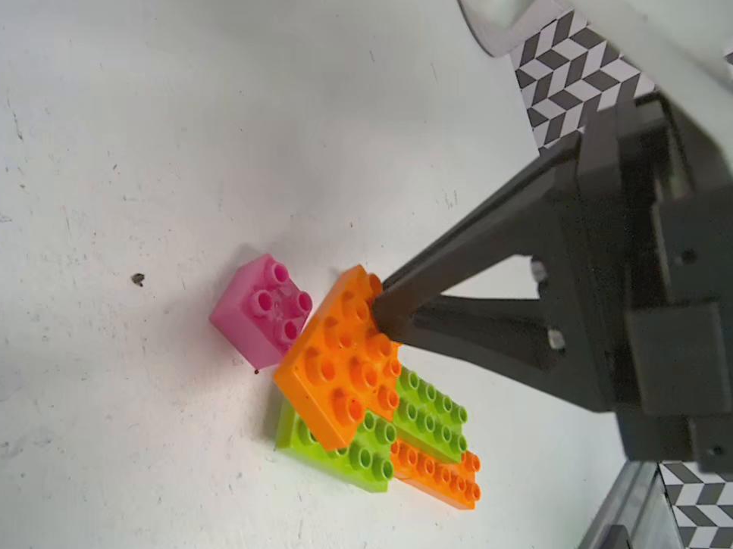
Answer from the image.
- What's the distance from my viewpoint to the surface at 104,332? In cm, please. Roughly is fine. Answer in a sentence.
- The surface at 104,332 appears at a camera distance of 17 cm.
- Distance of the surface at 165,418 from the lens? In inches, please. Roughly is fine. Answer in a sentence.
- From the lens, the surface at 165,418 is about 7 in away.
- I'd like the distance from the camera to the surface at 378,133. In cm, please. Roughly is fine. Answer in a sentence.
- Along the camera's viewing axis, the surface at 378,133 is 39 cm out.
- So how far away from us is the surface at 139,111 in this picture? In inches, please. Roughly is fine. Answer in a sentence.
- The distance between the lens and the surface at 139,111 is 8 in.
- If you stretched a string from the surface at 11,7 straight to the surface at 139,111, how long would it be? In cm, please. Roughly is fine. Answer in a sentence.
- Going straight from the surface at 11,7 to the surface at 139,111 covers 6 cm.
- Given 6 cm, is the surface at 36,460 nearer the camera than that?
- no
